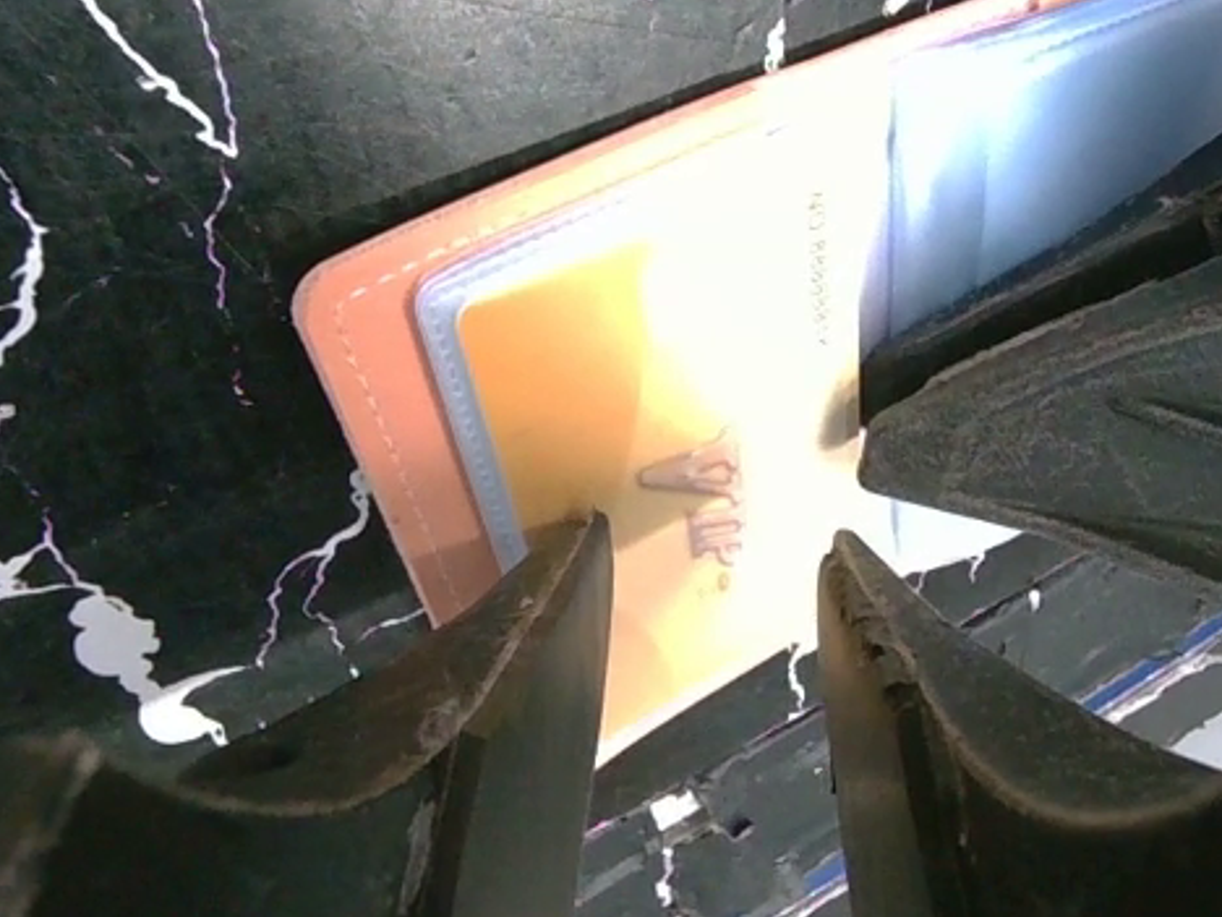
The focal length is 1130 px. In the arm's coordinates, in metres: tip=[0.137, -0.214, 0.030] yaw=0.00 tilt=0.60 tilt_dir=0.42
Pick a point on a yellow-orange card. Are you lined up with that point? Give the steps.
Yellow-orange card: at (677, 364)
Going straight down, the gripper lands at: (667, 494)
Gap right in the picture ≈ 0.002 m
Gap up in the picture ≈ 0.020 m
Picture right, in the arm's axes = (cos(yaw), sin(yaw)) = (cos(0.00), sin(0.00)) = (1.000, 0.000)
Picture up, in the arm's axes = (-sin(yaw), cos(yaw)) = (0.000, 1.000)
Move = gap right * picture right + gap up * picture up = 0.002 * (1.000, 0.000) + 0.020 * (0.000, 1.000) = (0.002, 0.020) m
New position = tip + move = (0.137, -0.214) + (0.002, 0.020) = (0.139, -0.194) m
Length of the move = sqrt(0.002^2 + 0.020^2) = 0.02010 m
Lined up (within 0.02 m)? 0.02010 >= 0.02, so no
